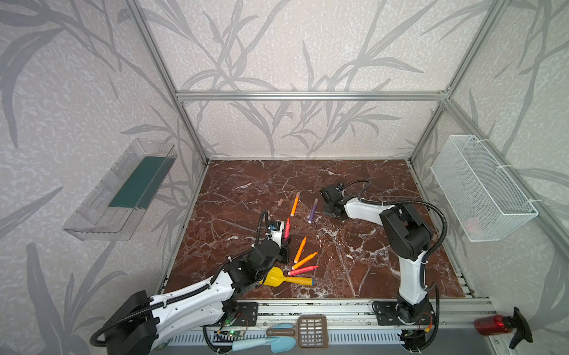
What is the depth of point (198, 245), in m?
0.917
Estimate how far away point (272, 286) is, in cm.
81.2
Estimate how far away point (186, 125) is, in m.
1.055
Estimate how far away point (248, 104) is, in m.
1.022
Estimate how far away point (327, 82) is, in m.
0.947
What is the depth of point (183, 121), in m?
1.037
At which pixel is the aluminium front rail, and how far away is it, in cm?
(473, 323), 73.9 cm
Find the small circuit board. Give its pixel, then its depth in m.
(234, 332), 0.718 m
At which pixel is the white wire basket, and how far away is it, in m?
(481, 210), 0.785 m
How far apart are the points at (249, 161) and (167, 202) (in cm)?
45.1
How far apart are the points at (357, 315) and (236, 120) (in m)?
0.984
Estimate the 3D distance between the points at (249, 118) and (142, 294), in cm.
82.7
